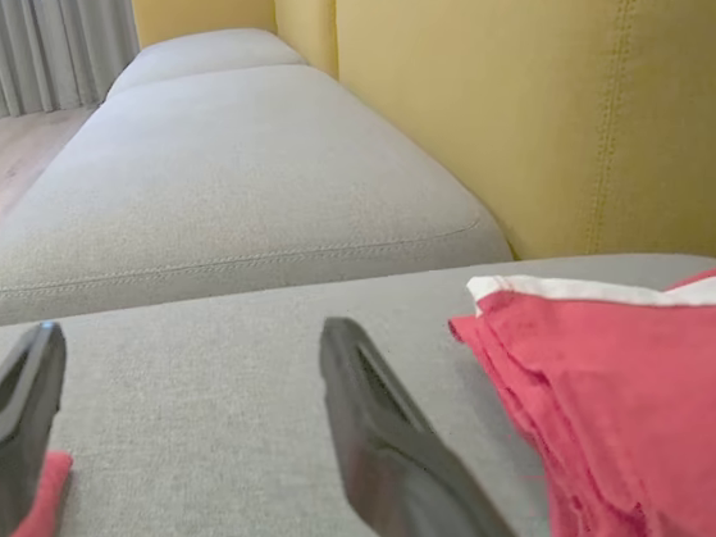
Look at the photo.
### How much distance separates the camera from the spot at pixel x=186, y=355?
It's roughly 34.4 cm from the lens.

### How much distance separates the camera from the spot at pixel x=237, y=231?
It's roughly 59.7 cm from the lens.

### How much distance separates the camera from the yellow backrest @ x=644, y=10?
It's roughly 52.7 cm from the lens.

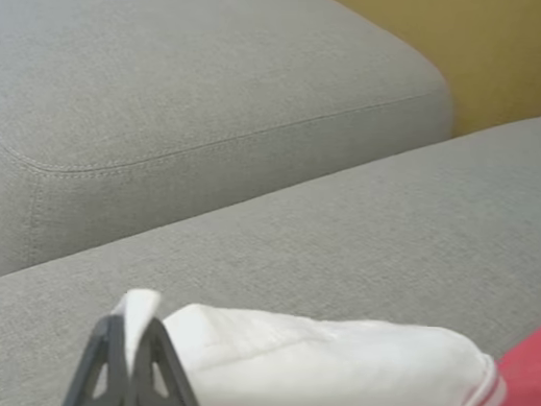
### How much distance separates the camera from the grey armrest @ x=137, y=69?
It's roughly 49.4 cm from the lens.

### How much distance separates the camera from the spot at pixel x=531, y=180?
It's roughly 44.5 cm from the lens.

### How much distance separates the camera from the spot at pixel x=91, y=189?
It's roughly 40.5 cm from the lens.

